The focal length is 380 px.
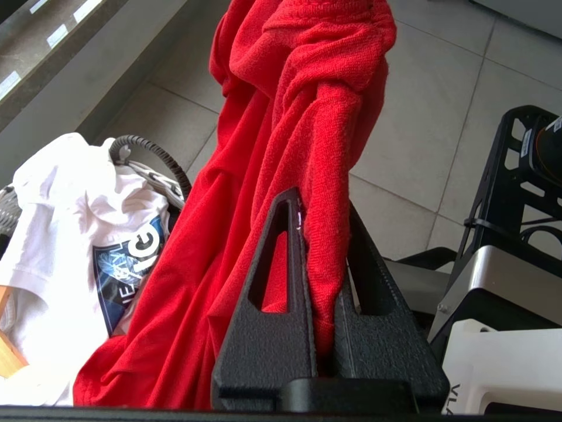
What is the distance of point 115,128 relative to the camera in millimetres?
949

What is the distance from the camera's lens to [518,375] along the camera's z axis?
28.0cm

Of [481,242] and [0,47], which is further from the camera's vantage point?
[0,47]

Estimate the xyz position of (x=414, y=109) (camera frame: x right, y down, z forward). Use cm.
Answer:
(38.0, -28.9, 109.3)

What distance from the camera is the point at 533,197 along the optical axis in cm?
45.7

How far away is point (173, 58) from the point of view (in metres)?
1.052

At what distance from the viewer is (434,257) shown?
670mm

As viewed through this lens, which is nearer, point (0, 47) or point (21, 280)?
point (21, 280)

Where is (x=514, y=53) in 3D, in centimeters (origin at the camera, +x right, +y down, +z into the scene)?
(75.5, -50.9, 123.6)

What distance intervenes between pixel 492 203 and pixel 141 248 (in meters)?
0.440

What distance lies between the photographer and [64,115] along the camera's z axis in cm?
78.9

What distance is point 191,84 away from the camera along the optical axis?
1.028 m

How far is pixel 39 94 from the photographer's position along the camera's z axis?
69.6cm

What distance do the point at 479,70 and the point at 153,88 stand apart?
3.217ft

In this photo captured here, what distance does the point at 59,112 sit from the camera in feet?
2.526

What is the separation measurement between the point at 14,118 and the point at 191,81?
472mm

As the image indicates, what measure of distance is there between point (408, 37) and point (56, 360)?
1248 mm

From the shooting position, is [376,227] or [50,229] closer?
[50,229]

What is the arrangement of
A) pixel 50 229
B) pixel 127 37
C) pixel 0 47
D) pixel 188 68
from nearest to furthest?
pixel 50 229 → pixel 0 47 → pixel 127 37 → pixel 188 68

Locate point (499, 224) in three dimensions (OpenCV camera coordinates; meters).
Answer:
(0.248, 0.016, 0.431)

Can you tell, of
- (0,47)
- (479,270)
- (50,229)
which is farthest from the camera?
(0,47)

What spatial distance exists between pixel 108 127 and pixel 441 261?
0.822 metres

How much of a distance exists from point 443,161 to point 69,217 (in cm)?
91.4
